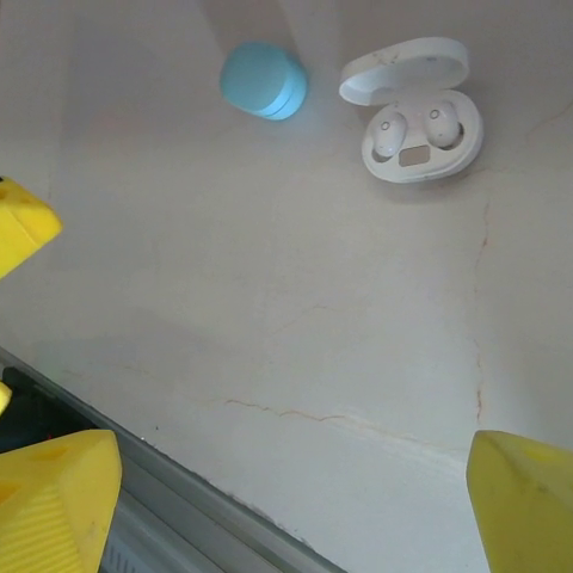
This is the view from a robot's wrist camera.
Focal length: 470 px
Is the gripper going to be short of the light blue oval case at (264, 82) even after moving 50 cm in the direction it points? no
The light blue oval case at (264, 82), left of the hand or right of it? left
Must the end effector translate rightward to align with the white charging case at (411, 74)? yes
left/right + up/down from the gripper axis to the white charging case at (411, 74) right: 5.4 cm and up: 6.3 cm
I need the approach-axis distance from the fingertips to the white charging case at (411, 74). 16.9 cm
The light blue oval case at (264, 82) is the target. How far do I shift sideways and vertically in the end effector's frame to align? left: 1.8 cm and up: 5.5 cm
